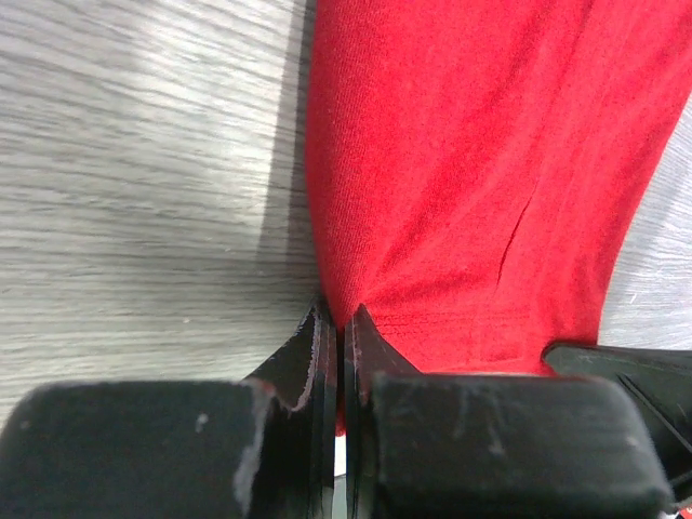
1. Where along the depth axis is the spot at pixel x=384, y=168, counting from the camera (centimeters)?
13.8cm
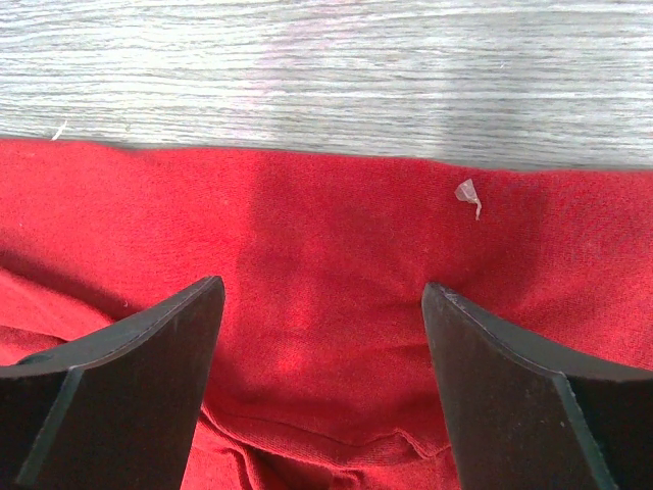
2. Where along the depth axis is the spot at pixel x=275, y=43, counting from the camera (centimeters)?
15.5cm
